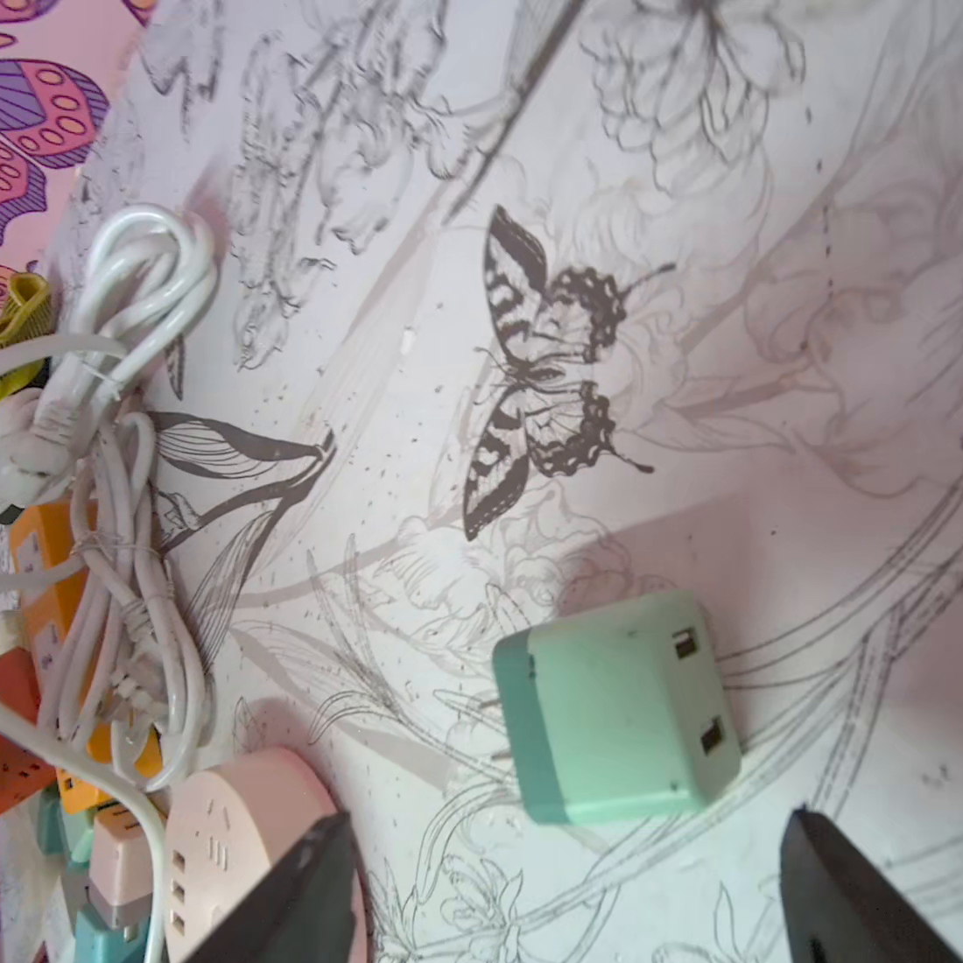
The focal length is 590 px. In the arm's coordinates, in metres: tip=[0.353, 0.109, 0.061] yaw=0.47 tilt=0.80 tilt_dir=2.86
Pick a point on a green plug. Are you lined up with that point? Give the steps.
Green plug: at (614, 711)
Where the gripper would land if lowered vertically: (643, 803)
Gap right in the picture ≈ -0.007 m
Gap up in the picture ≈ 0.015 m
Picture right, in the arm's axes = (cos(yaw), sin(yaw)) = (cos(0.47), sin(0.47)) = (0.892, 0.453)
Picture up, in the arm's axes = (-sin(yaw), cos(yaw)) = (-0.453, 0.892)
Move = gap right · picture right + gap up · picture up = -0.007 · (0.892, 0.453) + 0.015 · (-0.453, 0.892) = (-0.013, 0.010) m
New position = tip + move = (0.353, 0.109) + (-0.013, 0.010) = (0.340, 0.119) m
Length of the move = √((-0.013)² + 0.010²) = 0.016 m
Lined up (within 0.02 m)? 0.016 < 0.02, so yes
